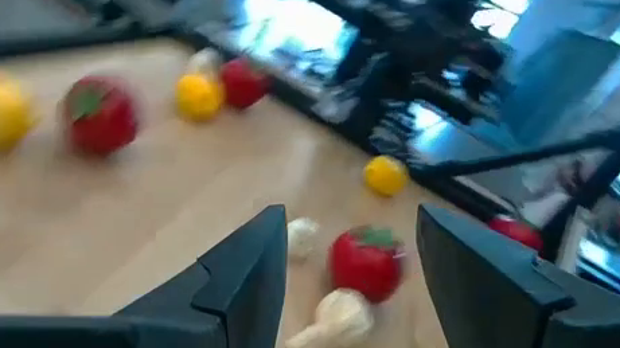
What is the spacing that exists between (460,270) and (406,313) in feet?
1.23

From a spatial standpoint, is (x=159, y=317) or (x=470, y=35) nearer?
(x=159, y=317)

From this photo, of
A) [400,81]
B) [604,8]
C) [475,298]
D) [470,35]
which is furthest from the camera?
[604,8]

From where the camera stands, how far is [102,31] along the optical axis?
0.60m

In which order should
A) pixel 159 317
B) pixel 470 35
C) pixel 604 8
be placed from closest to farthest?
pixel 159 317, pixel 470 35, pixel 604 8

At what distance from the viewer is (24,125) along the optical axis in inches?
13.66

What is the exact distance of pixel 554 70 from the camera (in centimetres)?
244.9

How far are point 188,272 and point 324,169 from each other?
540 mm

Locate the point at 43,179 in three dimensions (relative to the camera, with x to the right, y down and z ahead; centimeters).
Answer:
(-21.3, 0.4, 34.7)

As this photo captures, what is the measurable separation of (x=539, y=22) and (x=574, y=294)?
2839mm

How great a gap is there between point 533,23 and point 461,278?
9.270 feet

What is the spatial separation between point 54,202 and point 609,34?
2820mm

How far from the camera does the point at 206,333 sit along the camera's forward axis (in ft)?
0.16

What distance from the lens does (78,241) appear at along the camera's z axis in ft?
1.03

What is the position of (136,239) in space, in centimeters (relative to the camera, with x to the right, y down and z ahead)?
(-13.5, 5.1, 34.2)

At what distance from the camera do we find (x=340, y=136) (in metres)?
0.73

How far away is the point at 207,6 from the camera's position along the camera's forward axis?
341.2 centimetres

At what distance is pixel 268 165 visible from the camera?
543 millimetres

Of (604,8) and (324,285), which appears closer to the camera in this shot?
(324,285)

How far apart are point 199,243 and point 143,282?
0.07 m

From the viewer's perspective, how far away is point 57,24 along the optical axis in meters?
2.55

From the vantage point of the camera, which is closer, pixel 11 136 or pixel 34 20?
pixel 11 136

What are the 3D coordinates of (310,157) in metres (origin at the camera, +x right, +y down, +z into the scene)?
(0.000, -0.023, 0.617)
